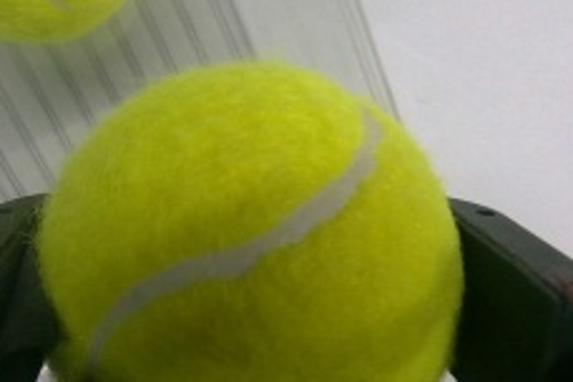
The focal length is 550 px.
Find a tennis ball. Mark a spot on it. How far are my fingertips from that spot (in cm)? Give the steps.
Where the fingertips would meet: pixel (237, 243), depth: about 10.8 cm
Tennis ball: pixel (247, 255), depth: about 7.3 cm
Forward = object depth - fingertip depth = 7.3 - 10.8 = -3.5 cm
Right of the fingertips: about 0.0 cm
Down from the fingertips: about 0.3 cm
Distance = sqrt(forward^2 + right^2 + down^2) = sqrt((-3.5)^2 + 0.0^2 + 0.3^2) = 3.5 cm
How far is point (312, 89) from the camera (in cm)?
8.6
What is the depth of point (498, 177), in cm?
21.1
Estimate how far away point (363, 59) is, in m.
0.196
